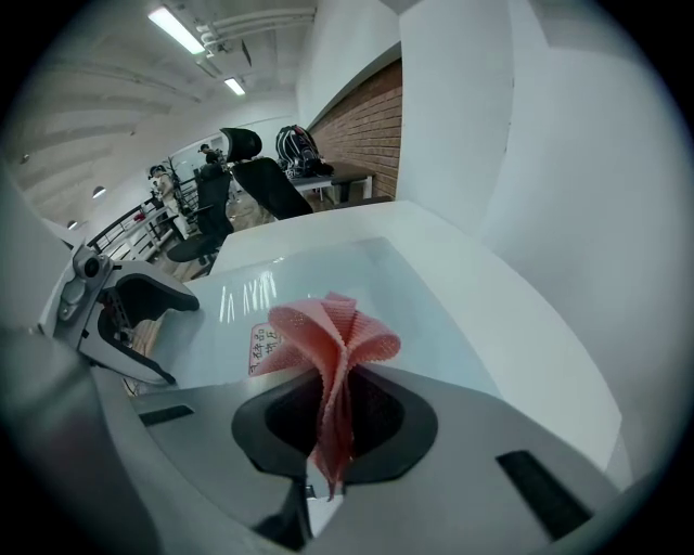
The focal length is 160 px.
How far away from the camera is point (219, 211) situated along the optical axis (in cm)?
120.5

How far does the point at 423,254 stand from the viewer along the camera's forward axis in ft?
0.976

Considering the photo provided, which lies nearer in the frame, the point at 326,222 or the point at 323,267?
the point at 323,267

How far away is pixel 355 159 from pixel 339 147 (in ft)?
1.683

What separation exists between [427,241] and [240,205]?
451.9cm

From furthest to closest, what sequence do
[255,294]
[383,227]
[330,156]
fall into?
1. [330,156]
2. [383,227]
3. [255,294]

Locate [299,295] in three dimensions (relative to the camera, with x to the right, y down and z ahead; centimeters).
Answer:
(-4.9, 1.6, 16.6)

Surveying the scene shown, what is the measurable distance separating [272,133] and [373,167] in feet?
12.829

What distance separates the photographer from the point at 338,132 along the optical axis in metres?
1.524

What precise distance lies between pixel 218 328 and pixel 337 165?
1.823 meters

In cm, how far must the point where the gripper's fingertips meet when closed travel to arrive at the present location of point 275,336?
6.1

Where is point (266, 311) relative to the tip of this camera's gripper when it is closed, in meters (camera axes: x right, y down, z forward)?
(-0.074, -0.021, 0.046)

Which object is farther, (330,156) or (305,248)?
(330,156)

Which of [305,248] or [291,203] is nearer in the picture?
[305,248]

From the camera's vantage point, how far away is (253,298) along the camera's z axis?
16.5 cm

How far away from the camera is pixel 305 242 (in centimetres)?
34.3

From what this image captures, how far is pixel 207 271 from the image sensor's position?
1381mm

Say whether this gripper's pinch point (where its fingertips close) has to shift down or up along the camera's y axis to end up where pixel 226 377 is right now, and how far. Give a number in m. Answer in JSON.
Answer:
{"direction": "down", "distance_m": 0.027}

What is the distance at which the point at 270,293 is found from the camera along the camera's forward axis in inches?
6.66

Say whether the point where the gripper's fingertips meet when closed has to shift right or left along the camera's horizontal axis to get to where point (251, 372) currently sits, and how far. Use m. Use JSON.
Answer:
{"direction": "left", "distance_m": 0.069}

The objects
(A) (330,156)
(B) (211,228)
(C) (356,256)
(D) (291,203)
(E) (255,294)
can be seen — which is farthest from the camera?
(A) (330,156)

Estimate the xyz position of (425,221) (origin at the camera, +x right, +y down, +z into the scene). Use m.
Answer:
(0.212, -0.158, 0.407)

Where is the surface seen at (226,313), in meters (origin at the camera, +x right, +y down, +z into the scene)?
(-0.130, 0.036, 0.151)

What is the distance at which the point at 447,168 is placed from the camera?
0.352 meters

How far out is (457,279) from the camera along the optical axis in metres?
0.243

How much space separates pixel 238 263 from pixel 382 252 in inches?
11.25

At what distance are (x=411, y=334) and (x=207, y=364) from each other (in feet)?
0.596
